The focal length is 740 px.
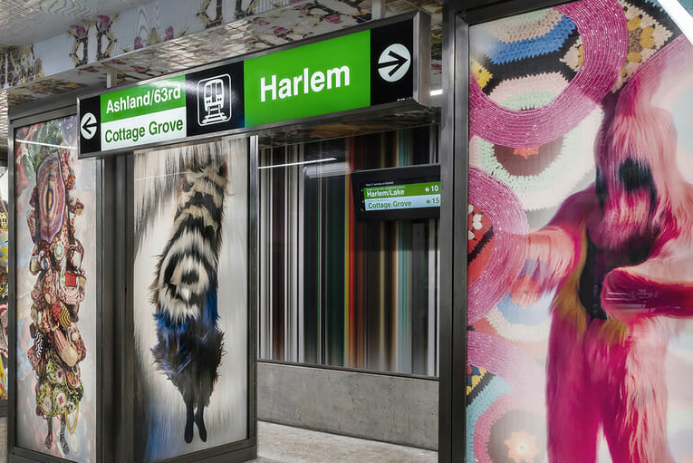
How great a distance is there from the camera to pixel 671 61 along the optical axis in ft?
9.46

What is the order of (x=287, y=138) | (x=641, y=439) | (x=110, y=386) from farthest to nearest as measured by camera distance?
(x=287, y=138) > (x=110, y=386) > (x=641, y=439)

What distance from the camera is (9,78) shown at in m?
5.17

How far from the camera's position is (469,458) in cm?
325

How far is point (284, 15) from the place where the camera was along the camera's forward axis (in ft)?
12.8

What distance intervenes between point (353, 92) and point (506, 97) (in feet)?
2.15

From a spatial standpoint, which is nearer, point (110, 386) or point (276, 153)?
point (110, 386)

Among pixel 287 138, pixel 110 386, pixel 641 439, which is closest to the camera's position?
pixel 641 439

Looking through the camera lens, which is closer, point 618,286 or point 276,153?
point 618,286

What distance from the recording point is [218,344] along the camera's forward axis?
563 cm

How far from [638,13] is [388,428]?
459 cm

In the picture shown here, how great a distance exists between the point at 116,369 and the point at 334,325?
2.68m

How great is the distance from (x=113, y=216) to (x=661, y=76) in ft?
11.3

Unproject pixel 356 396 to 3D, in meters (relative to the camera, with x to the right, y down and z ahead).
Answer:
(0.08, 1.56, 6.90)

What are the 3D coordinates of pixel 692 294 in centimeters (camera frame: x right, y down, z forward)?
(125, 23, 281)

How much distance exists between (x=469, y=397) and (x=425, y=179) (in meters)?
3.38

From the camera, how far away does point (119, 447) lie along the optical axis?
4.77m

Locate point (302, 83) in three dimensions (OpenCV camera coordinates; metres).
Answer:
(-0.22, -0.69, 3.53)

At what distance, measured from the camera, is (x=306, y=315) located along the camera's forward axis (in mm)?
7317

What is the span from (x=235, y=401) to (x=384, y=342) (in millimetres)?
1647

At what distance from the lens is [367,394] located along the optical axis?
269 inches

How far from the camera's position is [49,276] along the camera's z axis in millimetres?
5264
